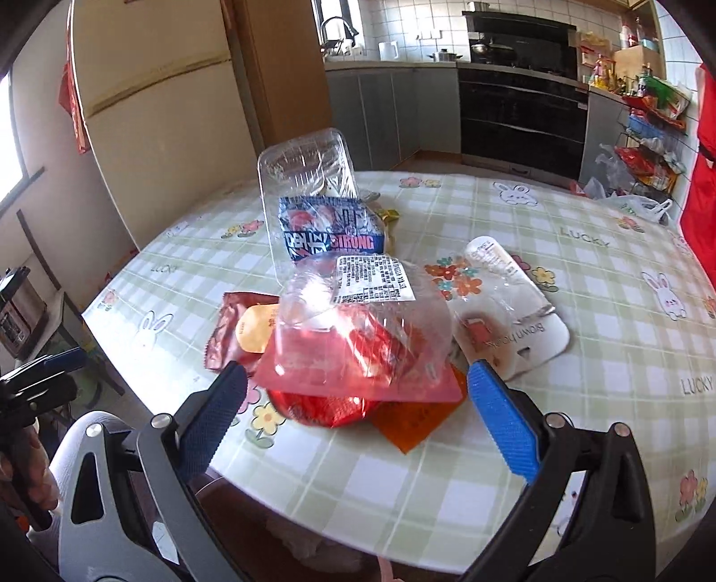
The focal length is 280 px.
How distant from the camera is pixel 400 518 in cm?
13.0

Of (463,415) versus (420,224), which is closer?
(463,415)

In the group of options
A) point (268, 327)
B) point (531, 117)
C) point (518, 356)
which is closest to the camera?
point (518, 356)

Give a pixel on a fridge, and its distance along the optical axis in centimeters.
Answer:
(161,112), 46.3 centimeters

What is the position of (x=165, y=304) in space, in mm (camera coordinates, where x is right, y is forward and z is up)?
(-281, 329, -25)

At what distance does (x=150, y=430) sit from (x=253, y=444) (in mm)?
148

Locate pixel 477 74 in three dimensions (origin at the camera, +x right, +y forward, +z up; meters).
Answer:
(0.779, 1.278, 1.387)

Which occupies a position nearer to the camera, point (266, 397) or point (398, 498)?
point (398, 498)

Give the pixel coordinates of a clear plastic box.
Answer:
[358, 323]

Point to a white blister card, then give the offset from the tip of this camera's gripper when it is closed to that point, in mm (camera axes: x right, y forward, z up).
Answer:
[510,308], offset (142, 102, 16)

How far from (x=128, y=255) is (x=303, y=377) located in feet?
4.235

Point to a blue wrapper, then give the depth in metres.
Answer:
[331, 233], 0.274 metres

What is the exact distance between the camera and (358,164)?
1.332 m

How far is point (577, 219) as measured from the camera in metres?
0.341

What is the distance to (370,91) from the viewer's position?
3.914 ft

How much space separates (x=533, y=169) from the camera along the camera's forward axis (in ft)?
4.970

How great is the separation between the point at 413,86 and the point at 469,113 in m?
0.431

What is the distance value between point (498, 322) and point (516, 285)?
0.180 ft

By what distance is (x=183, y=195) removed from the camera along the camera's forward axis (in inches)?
24.34

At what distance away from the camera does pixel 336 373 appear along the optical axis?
15.2 centimetres

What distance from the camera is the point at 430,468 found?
0.502ft
